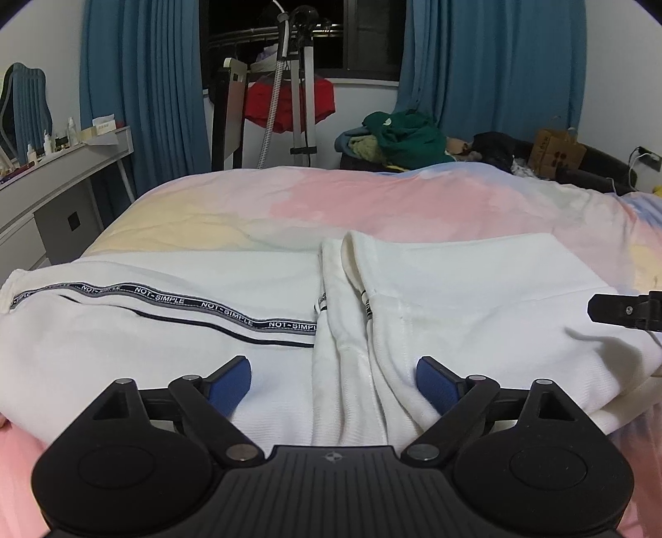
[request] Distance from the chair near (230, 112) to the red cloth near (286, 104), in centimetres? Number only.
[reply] 34.2
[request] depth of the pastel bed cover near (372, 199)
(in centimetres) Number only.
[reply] 46.5
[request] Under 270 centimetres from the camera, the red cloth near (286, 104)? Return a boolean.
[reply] True
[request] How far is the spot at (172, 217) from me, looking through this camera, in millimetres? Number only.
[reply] 406
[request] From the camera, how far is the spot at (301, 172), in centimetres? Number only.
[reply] 52.8
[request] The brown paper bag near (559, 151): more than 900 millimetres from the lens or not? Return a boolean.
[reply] True
